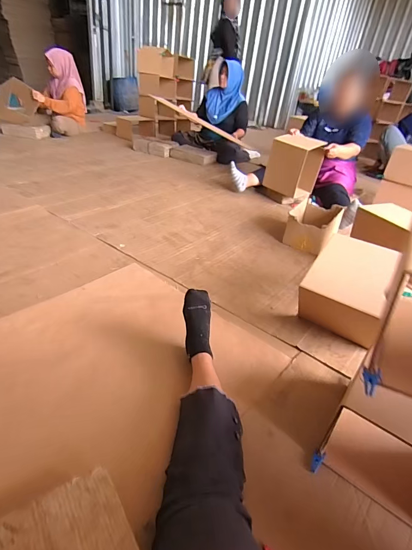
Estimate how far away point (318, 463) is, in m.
0.664
